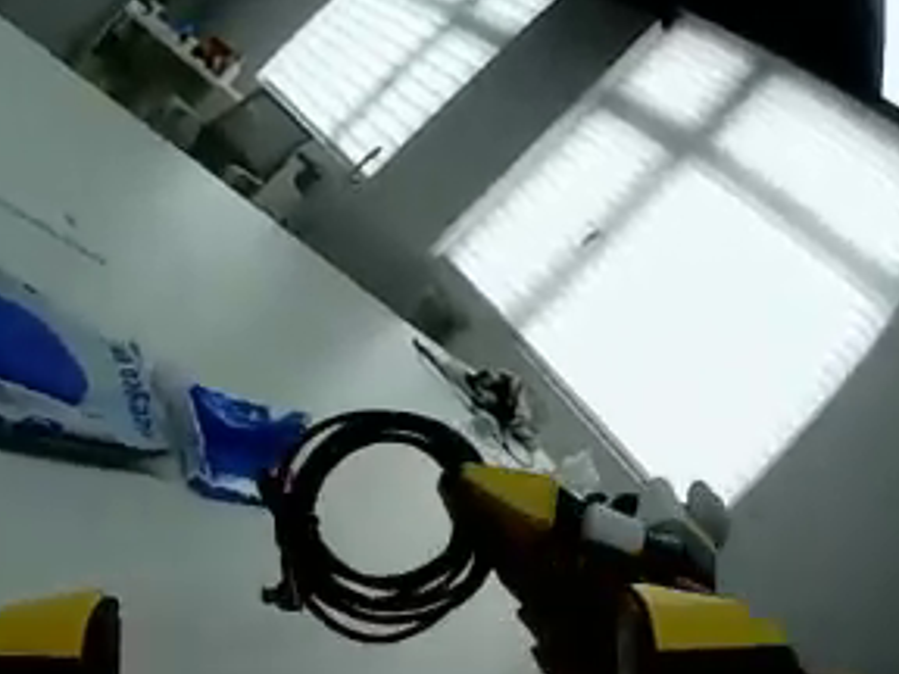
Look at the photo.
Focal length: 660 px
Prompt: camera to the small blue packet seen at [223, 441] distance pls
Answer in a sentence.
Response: The camera is 16.7 inches from the small blue packet seen at [223, 441].

